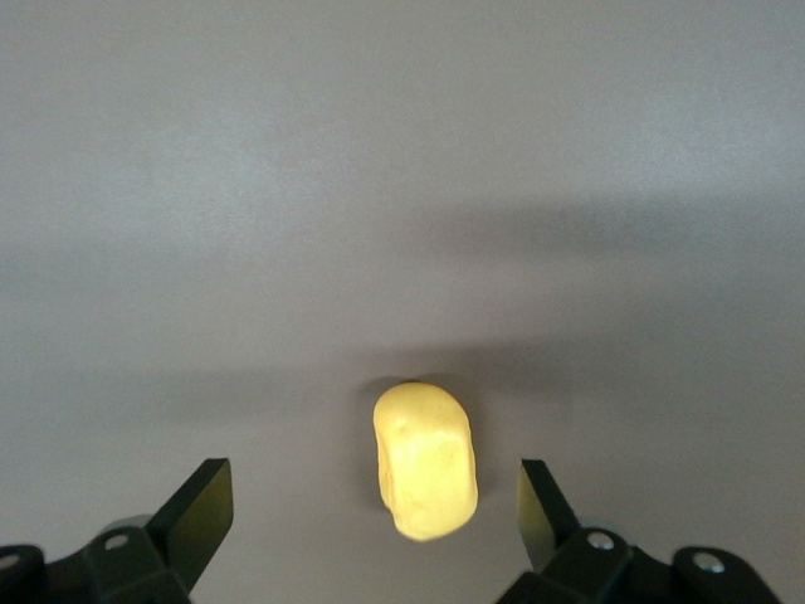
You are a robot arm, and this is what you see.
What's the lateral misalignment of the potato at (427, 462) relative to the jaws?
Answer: right by 2.0 centimeters
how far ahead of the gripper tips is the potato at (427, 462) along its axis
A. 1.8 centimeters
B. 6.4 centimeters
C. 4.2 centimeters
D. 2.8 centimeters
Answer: B.
